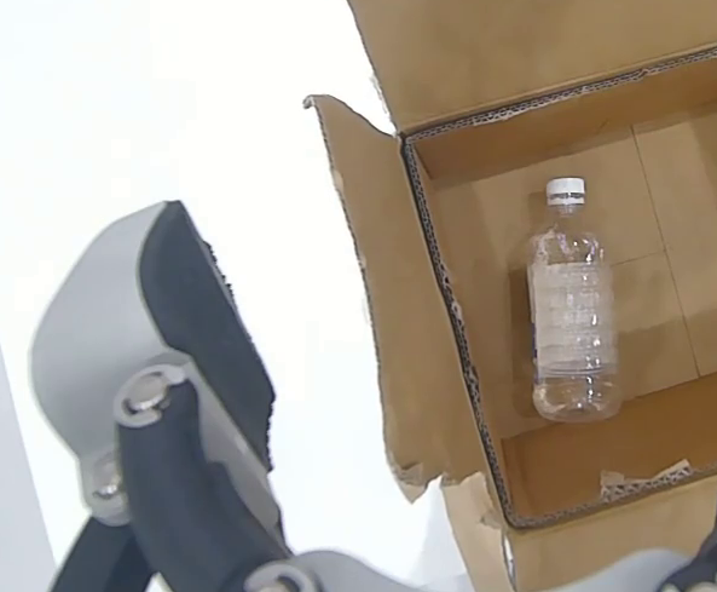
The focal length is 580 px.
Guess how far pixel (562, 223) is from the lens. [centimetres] 46.2 centimetres.
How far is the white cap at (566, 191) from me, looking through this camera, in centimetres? 41.7 centimetres.
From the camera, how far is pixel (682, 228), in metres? 0.442 metres.
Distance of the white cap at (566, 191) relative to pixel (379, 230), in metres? 0.233 metres.
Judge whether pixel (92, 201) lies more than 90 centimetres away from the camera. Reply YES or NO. NO.
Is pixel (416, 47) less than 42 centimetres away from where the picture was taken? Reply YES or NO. YES.
